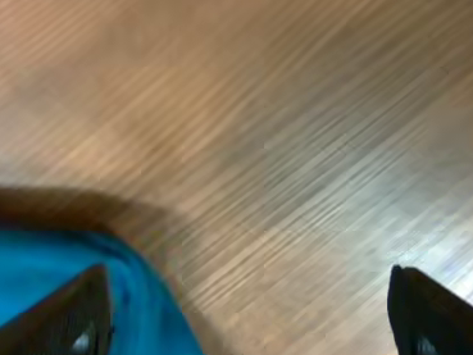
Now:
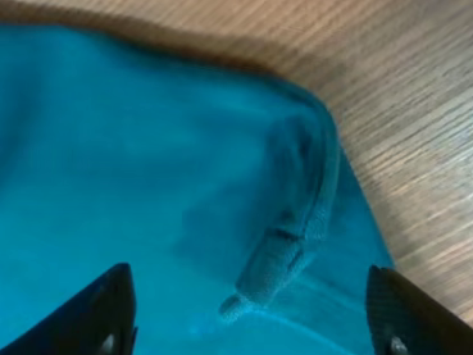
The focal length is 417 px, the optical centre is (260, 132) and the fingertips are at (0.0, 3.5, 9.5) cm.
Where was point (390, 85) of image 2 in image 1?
[210, 223]
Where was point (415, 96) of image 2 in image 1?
[235, 231]
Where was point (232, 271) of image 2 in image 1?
out of view
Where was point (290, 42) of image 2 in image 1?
[108, 190]
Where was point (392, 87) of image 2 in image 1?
[212, 225]
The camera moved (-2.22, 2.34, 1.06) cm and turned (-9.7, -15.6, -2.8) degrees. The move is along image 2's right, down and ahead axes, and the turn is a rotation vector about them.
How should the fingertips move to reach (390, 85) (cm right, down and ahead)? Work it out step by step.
In image 1: (210, 223)
Lens distortion: small
With the camera's turn undone = (210, 223) rotated by (9.7, 15.6, 2.8) degrees = (322, 151)
Shift in x = 322 - 390 = -68 px
Pixels from centre = 322 - 260 = 62 px
Depth = (focal length * move right - pixels from centre * move ahead) / shift = (417 * (-2.22) - 62 * 1.06) / (-68) = (-925.74 - 65.72) / (-68) = -991.46 / (-68) = 14.6 cm
Right of the camera = (x - centre x) * depth / focal length = (390 - 260) * 14.6 / 417 = 4.6 cm
Down from the camera = (y - centre y) * depth / focal length = (85 - 132) * 14.6 / 417 = -1.6 cm
From the fingertips = (right, down, depth) - fingertips = (4.6, -1.6, 14.6) - (0.0, 3.5, 9.5) = (4.6, -5.1, 5.1) cm
Between the fingers? no
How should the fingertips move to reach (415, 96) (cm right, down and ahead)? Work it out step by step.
In image 1: (235, 231)
Lens distortion: small
With the camera's turn undone = (235, 231) rotated by (9.7, 15.6, 2.8) degrees = (346, 161)
Shift in x = 346 - 415 = -69 px
Pixels from centre = 346 - 260 = 86 px
Depth = (focal length * move right - pixels from centre * move ahead) / shift = (417 * (-2.22) - 86 * 1.06) / (-69) = (-925.74 - 91.16) / (-69) = -1016.9 / (-69) = 14.7 cm
Right of the camera = (x - centre x) * depth / focal length = (415 - 260) * 14.7 / 417 = 5.5 cm
Down from the camera = (y - centre y) * depth / focal length = (96 - 132) * 14.7 / 417 = -1.3 cm
From the fingertips = (right, down, depth) - fingertips = (5.5, -1.3, 14.7) - (0.0, 3.5, 9.5) = (5.5, -4.8, 5.2) cm
Between the fingers? no
